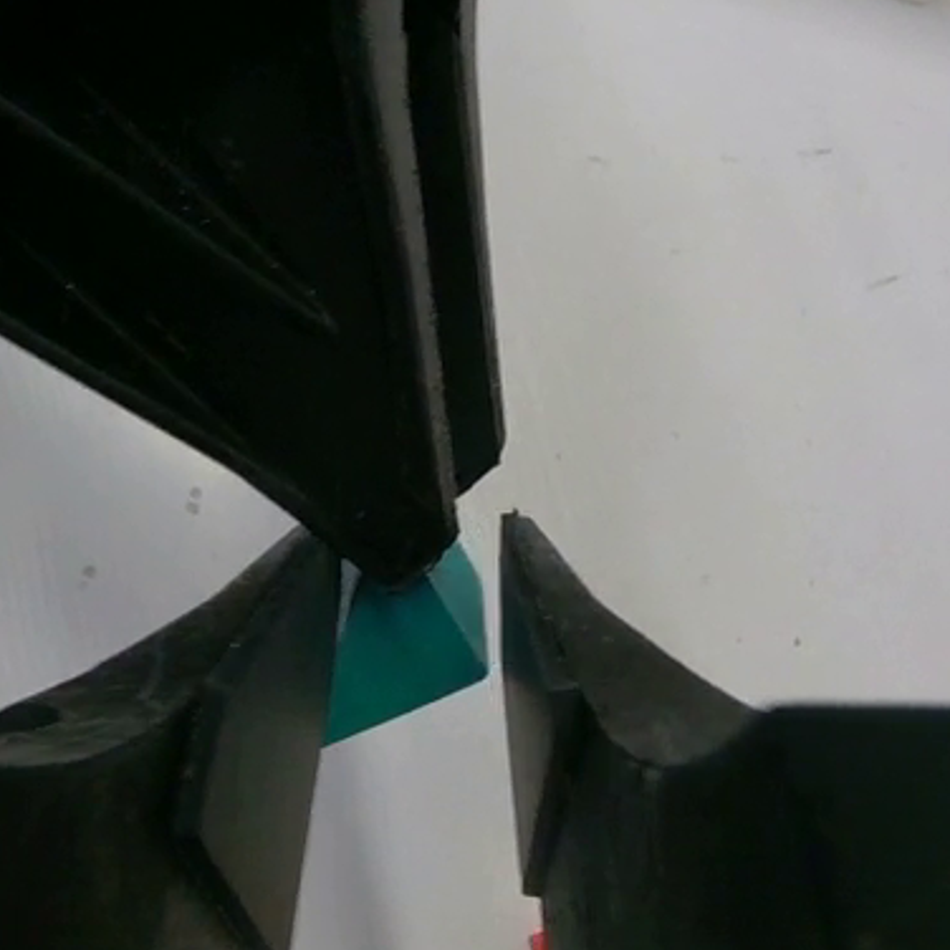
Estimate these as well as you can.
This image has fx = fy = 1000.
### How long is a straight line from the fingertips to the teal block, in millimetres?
16

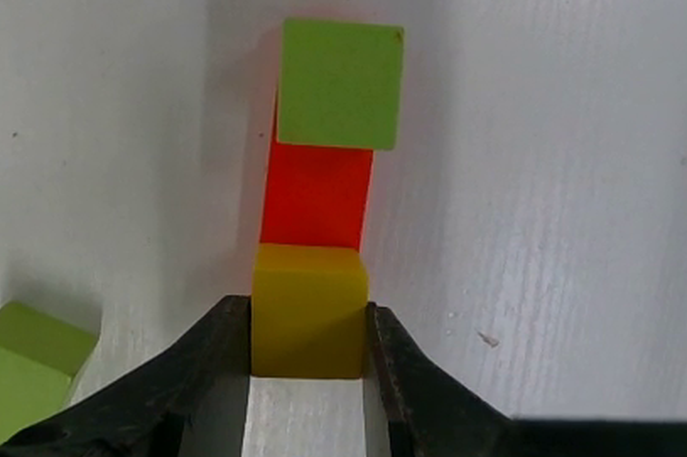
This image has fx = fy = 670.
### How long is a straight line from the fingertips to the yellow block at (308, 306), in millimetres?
10

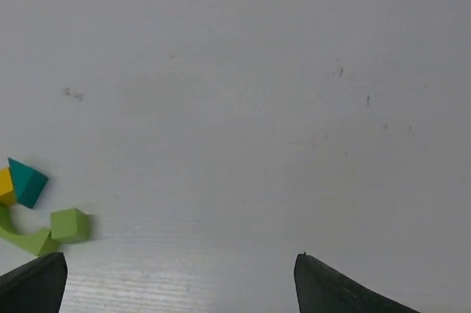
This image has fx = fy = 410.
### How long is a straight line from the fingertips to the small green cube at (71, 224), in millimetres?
222

